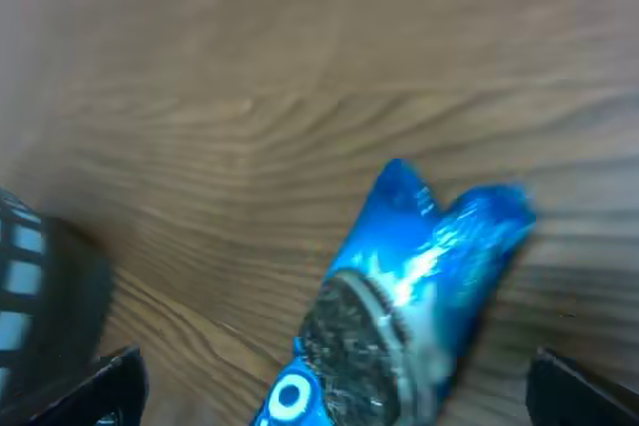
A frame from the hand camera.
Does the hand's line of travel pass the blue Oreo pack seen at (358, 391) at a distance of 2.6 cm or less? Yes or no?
Yes.
